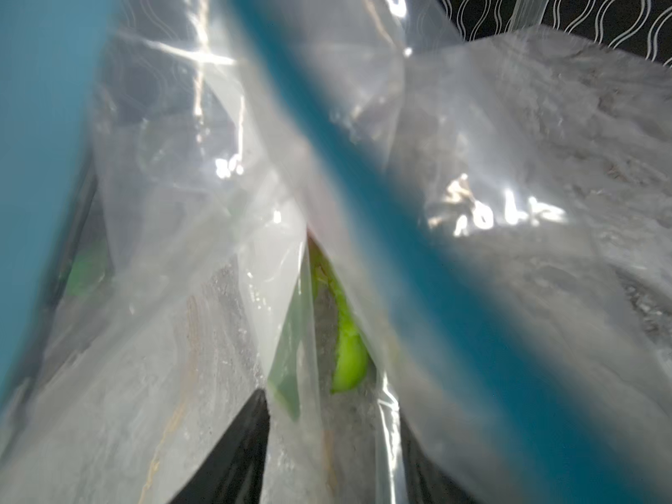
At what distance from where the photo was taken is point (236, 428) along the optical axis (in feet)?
0.251

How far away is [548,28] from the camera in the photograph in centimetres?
47.7

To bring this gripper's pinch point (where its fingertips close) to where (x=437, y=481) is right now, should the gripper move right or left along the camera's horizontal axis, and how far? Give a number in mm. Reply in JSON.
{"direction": "right", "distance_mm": 23}

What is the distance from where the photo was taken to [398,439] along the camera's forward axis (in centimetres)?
14.9

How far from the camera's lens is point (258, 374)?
17.2 centimetres

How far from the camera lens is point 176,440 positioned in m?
0.155

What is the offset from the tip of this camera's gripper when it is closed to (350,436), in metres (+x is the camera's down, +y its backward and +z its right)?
(0.042, -0.055, 0.007)

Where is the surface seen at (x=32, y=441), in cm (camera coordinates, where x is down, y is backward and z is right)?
(9.9, -16.0, -17.0)

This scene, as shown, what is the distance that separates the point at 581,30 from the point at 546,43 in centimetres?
10.4

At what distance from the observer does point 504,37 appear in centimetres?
46.8

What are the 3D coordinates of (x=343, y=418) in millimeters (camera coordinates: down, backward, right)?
(85, -156, 4)

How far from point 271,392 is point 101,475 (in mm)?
92

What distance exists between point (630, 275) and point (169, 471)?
307mm

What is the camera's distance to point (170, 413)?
16.3 centimetres

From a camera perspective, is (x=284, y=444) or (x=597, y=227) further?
(x=597, y=227)

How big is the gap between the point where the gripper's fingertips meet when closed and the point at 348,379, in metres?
0.066

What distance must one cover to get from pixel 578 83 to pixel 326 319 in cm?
43.1

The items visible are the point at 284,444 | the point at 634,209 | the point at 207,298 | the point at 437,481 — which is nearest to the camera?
the point at 437,481

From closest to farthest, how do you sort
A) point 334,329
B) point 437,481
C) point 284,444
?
point 437,481 → point 284,444 → point 334,329

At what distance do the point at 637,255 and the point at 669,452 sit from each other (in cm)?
12.3

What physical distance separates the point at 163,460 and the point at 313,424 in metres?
0.081

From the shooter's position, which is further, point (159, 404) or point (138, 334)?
point (138, 334)

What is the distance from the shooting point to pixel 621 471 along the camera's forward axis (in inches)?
5.39

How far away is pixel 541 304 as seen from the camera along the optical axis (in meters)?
0.188

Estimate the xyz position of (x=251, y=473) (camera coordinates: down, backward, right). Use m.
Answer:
(0.057, -0.079, -0.023)

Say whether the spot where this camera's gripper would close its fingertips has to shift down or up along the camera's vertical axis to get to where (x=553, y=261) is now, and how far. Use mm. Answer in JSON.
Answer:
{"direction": "up", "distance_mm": 43}

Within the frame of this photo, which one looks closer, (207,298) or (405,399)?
(405,399)
